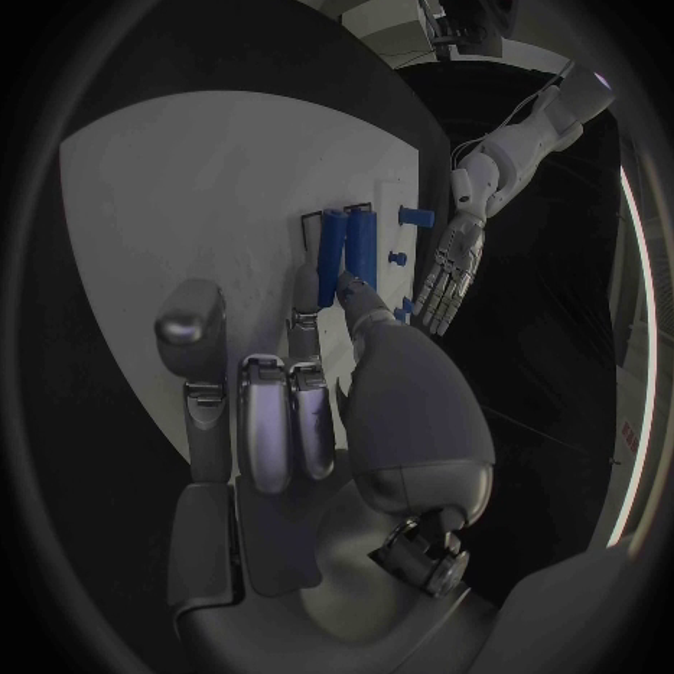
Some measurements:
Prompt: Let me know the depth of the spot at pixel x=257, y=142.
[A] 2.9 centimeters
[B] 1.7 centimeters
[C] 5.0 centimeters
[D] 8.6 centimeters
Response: [D] 8.6 centimeters

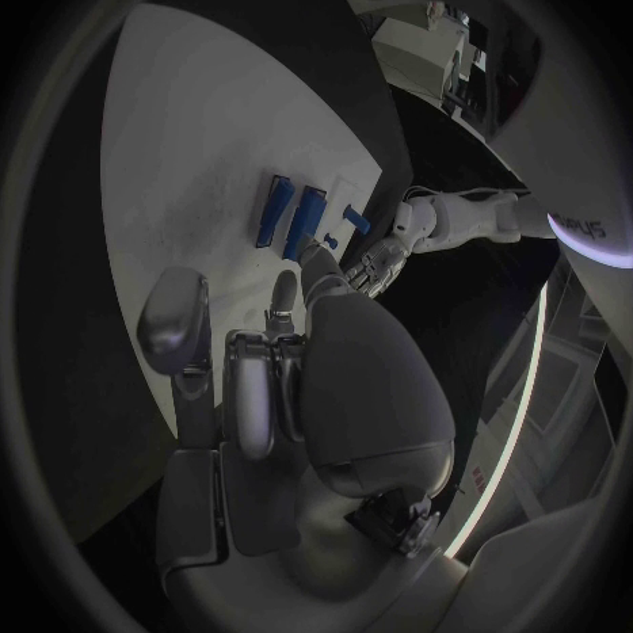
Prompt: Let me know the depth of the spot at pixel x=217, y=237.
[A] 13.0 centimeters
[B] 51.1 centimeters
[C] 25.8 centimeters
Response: [A] 13.0 centimeters

